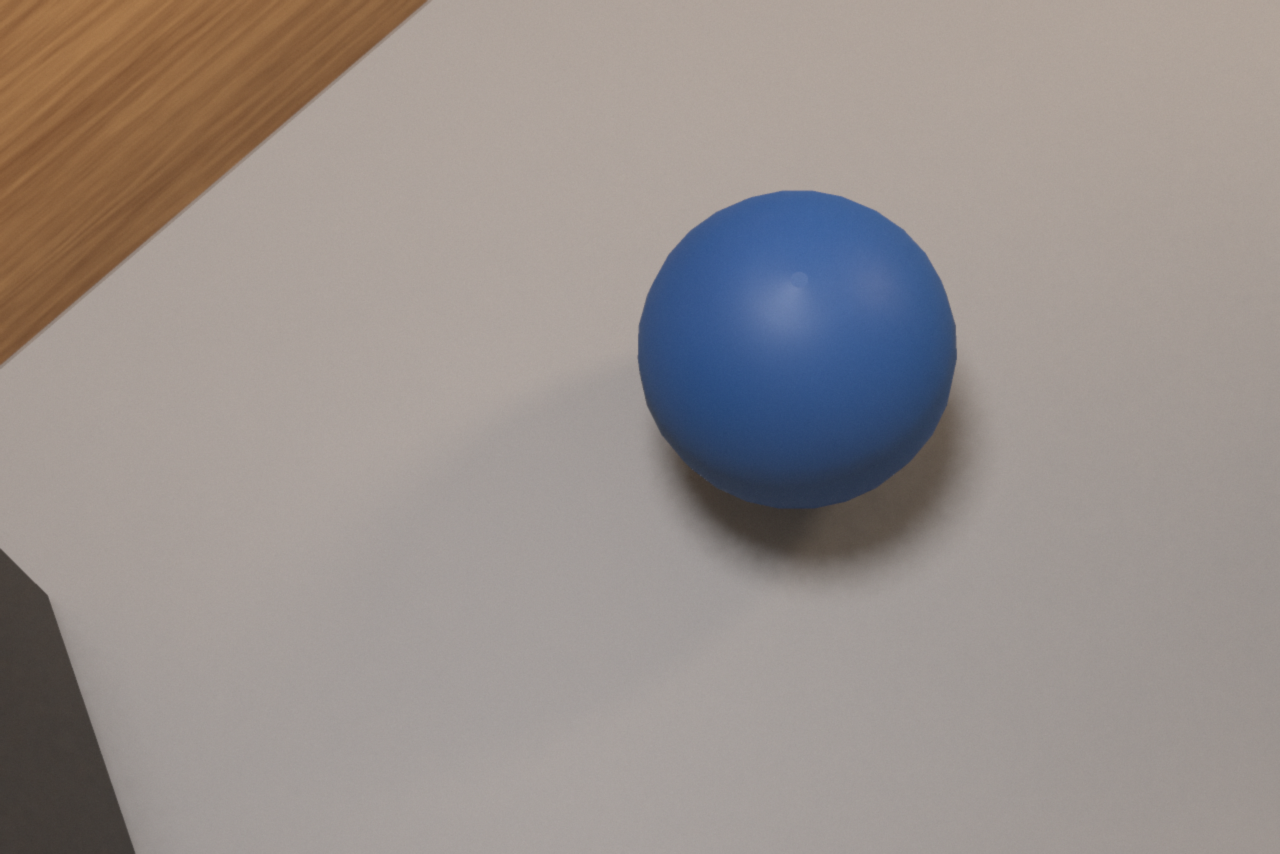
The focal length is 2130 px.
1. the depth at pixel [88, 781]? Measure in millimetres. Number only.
429
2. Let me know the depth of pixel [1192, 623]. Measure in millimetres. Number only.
455
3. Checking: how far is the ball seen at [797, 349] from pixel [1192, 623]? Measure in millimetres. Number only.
112
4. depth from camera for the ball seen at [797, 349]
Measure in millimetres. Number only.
414
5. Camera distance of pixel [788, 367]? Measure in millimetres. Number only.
414
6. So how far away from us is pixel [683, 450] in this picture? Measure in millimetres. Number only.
437
